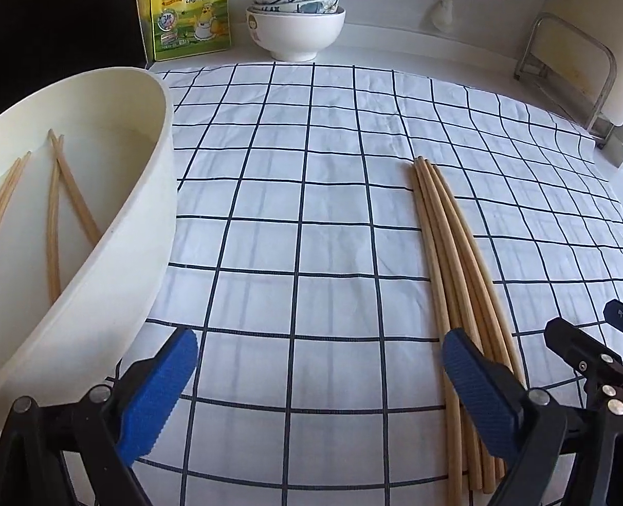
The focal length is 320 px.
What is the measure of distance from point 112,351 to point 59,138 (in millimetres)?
235

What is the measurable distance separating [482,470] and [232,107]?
1.159 ft

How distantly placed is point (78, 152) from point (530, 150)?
0.47 metres

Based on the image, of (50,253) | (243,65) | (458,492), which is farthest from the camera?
(243,65)

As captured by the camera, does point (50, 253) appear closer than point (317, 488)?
No

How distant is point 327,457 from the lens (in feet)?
0.41

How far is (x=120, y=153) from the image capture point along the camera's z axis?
0.20 m

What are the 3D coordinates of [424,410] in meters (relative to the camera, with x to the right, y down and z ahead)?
(0.056, 0.080, 0.138)

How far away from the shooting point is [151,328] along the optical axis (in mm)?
156

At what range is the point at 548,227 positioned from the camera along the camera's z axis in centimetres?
21.9

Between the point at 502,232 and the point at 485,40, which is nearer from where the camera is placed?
the point at 502,232

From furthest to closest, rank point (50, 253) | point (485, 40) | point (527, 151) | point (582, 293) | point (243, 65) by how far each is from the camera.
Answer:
1. point (485, 40)
2. point (243, 65)
3. point (527, 151)
4. point (582, 293)
5. point (50, 253)

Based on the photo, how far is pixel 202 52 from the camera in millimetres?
391

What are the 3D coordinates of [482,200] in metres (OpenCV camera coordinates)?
(0.141, -0.043, 0.230)

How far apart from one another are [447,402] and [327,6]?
414 mm

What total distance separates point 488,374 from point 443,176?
0.20m

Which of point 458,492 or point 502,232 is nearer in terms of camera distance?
point 458,492

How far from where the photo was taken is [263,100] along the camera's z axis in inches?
11.56

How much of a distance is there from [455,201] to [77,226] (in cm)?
26.8

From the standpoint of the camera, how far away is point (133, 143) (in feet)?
0.69

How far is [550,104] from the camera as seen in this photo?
0.38m

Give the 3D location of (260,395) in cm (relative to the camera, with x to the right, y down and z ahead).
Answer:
(-2.5, 6.9, 14.0)

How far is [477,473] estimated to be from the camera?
4.42 inches
